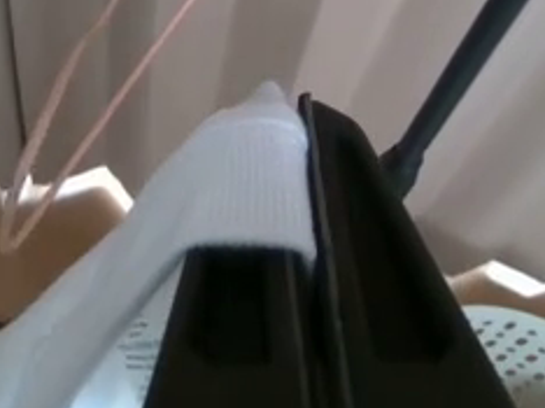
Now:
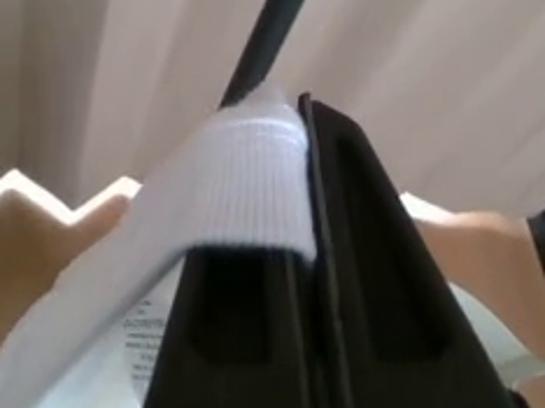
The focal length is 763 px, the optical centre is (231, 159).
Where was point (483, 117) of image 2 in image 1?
out of view
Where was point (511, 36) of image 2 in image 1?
out of view
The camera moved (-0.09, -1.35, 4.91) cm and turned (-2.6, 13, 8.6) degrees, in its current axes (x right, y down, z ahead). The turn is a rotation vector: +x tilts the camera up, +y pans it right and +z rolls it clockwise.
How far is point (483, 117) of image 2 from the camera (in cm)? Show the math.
In image 1: out of view, so can't triangulate
Depth ≈ 125.2 cm
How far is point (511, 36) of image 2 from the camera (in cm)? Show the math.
In image 1: out of view, so can't triangulate
Depth ≈ 106.5 cm
